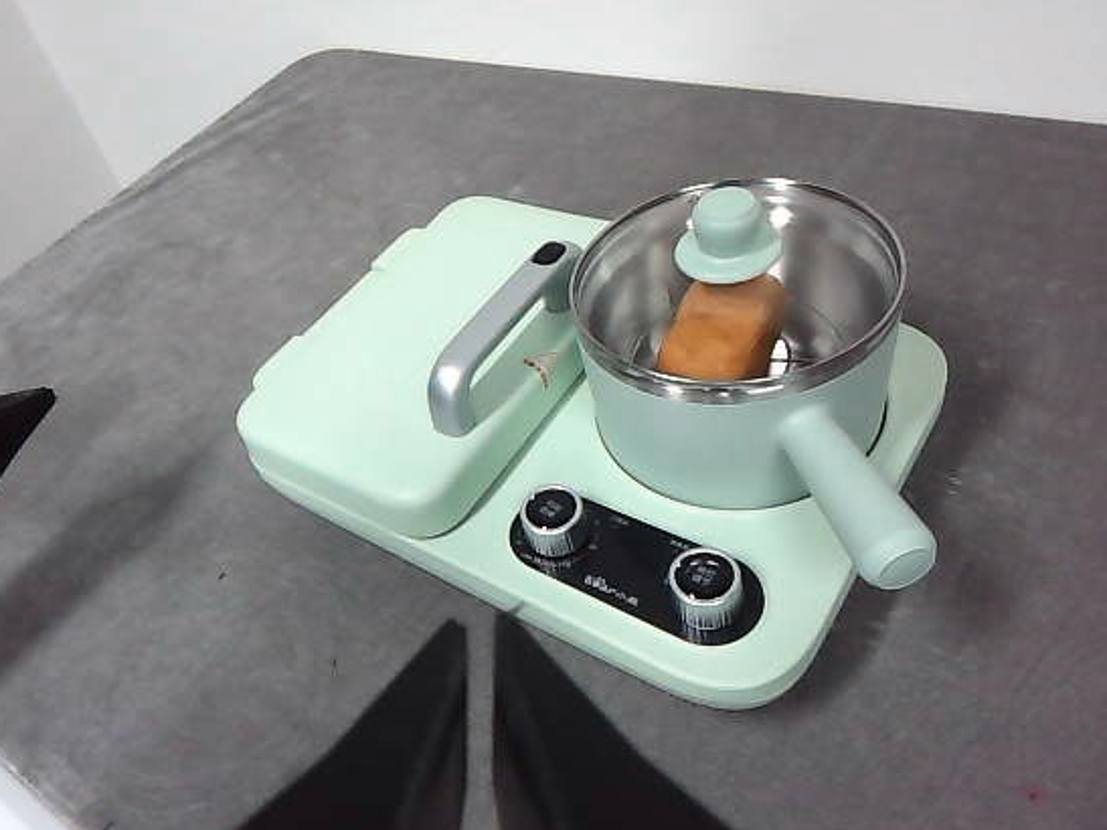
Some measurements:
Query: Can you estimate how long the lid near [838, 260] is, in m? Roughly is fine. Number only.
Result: 0.16
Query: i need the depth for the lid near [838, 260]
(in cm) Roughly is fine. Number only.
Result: 46
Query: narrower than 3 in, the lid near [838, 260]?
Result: No.
